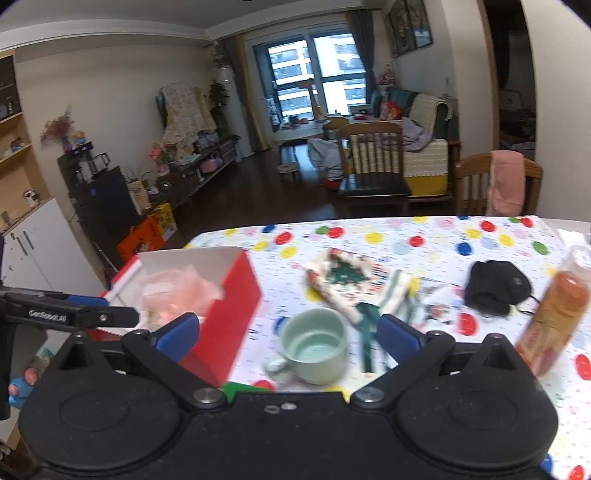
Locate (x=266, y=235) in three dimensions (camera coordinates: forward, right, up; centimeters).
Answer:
(71.0, -6.1, 4.6)

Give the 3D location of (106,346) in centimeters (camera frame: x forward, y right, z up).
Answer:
(7.5, -6.2, -3.2)

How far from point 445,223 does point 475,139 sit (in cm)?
165.6

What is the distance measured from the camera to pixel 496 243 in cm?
47.4

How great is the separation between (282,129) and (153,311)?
3.846 metres

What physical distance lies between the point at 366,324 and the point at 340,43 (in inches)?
195.73

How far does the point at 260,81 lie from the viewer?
4.263 meters

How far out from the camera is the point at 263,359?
0.398 metres

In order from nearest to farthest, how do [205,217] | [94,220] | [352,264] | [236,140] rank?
[352,264] < [94,220] < [205,217] < [236,140]

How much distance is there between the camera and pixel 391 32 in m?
2.720

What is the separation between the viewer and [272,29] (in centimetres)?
358.6

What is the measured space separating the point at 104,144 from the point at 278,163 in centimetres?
243.2

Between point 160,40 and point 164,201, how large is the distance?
7.872 feet

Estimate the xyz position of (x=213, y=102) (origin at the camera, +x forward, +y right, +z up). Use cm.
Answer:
(392.5, -124.6, 246.6)

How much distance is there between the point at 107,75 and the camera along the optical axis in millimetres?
2055

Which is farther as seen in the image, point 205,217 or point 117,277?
point 205,217

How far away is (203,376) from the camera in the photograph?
1.125 feet

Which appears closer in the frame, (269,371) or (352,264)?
(269,371)

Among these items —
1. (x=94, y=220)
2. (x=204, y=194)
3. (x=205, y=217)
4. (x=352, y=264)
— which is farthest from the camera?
(x=204, y=194)

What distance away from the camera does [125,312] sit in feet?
0.671

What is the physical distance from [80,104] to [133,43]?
4.093 ft

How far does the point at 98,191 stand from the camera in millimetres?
1848

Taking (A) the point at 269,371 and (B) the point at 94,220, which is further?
(B) the point at 94,220
